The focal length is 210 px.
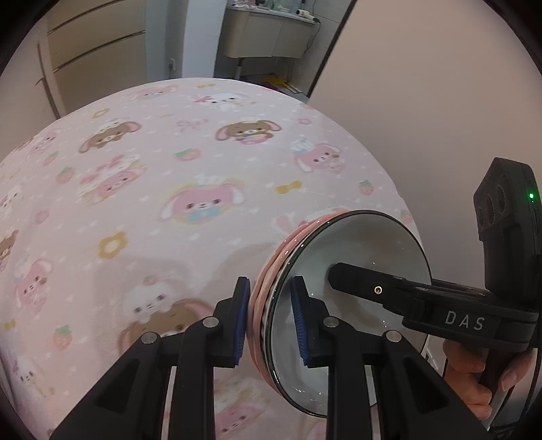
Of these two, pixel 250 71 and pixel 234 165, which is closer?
pixel 234 165

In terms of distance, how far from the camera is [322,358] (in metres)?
0.06

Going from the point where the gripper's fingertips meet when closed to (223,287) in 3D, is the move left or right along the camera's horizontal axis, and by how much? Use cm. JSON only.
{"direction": "left", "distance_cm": 4.0}

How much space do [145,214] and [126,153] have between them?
0.328 feet

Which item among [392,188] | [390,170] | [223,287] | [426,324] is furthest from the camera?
[390,170]

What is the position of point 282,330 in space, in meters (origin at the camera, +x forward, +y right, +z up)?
(0.111, 0.006, -0.059)

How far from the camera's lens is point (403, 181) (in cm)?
40.1

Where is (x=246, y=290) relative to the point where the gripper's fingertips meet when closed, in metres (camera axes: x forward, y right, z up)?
(-0.025, -0.013, 0.002)

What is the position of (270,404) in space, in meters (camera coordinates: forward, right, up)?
(0.131, 0.000, -0.151)

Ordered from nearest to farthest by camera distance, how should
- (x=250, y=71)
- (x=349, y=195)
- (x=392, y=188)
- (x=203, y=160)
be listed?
1. (x=203, y=160)
2. (x=349, y=195)
3. (x=392, y=188)
4. (x=250, y=71)

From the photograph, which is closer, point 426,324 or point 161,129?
point 426,324

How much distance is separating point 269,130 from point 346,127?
284 millimetres

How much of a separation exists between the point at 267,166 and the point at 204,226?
0.352 feet

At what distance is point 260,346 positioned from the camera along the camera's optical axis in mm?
87

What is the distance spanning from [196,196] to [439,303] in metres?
0.21

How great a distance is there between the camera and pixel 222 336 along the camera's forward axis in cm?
7.2

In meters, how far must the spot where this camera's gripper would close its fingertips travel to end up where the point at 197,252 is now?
0.08

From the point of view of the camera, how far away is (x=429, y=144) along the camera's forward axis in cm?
30.6

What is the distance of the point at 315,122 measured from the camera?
31.8cm

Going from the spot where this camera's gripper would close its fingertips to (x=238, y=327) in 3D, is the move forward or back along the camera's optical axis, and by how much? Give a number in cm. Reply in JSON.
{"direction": "back", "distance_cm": 5.3}

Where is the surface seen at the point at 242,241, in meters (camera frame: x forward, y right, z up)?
(0.192, -0.026, -0.012)

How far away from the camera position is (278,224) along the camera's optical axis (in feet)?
0.69

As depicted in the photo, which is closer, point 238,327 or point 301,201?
point 238,327

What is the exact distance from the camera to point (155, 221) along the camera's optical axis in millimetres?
178

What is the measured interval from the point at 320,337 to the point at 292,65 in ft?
7.64

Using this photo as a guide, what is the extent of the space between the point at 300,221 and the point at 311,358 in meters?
0.17

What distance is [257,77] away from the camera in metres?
1.75
